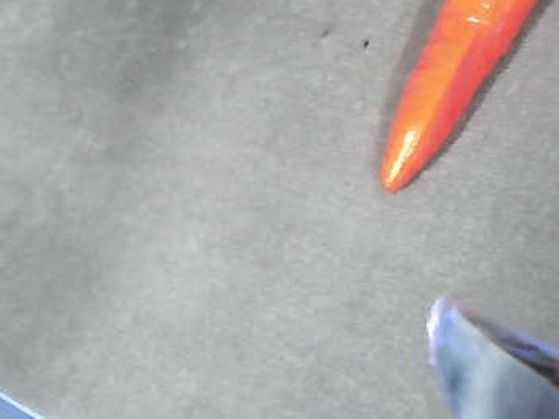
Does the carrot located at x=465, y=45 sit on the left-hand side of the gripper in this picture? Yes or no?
No

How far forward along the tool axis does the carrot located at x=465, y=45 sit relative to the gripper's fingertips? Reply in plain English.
The remaining forward travel before the fingers are even with the carrot located at x=465, y=45 is 23.0 cm.

